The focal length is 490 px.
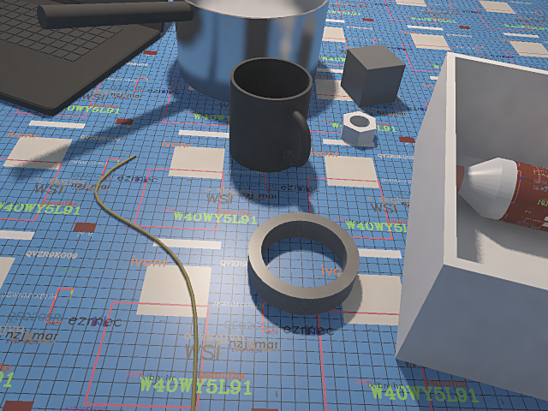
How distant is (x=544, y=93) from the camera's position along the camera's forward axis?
510mm

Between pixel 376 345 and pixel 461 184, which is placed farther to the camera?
pixel 461 184

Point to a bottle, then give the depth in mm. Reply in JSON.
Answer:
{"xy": [506, 191], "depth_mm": 465}

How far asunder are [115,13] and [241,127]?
0.17m

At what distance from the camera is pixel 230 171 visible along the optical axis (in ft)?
1.75

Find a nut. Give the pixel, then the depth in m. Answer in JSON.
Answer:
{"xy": [357, 133], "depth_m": 0.573}

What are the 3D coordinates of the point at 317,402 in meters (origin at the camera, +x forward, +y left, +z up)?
(0.358, -0.032, -0.144)

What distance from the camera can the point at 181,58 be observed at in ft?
2.11

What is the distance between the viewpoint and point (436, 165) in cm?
41.4

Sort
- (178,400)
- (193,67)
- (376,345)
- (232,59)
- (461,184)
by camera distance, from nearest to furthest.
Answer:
(178,400) < (376,345) < (461,184) < (232,59) < (193,67)

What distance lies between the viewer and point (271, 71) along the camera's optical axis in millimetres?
541

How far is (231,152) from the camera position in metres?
0.55

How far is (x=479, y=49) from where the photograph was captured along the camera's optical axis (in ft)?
2.62

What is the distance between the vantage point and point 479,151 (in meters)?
0.57

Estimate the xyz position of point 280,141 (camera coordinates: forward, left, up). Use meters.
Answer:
(0.510, -0.007, 0.067)

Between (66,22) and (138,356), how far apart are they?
1.062ft

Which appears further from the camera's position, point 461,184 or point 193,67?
point 193,67

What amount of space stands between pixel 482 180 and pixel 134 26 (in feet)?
1.79

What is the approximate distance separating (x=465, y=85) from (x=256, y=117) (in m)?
0.23

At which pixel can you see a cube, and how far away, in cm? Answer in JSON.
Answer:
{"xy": [372, 75], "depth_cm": 61.5}
